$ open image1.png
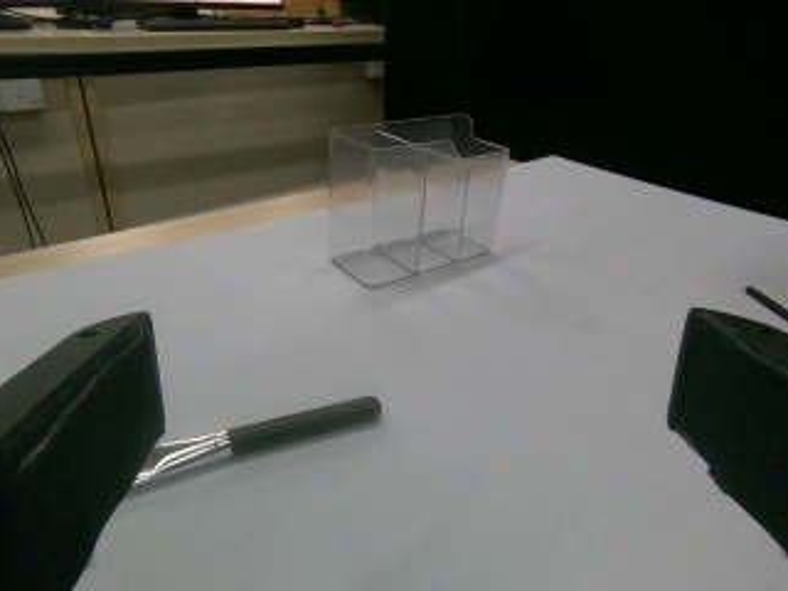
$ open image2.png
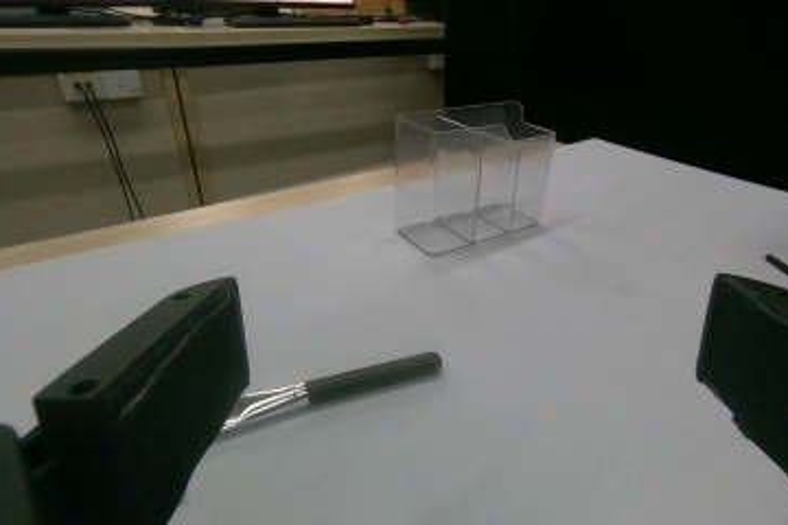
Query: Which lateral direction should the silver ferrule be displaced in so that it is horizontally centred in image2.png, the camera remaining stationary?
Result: Right.
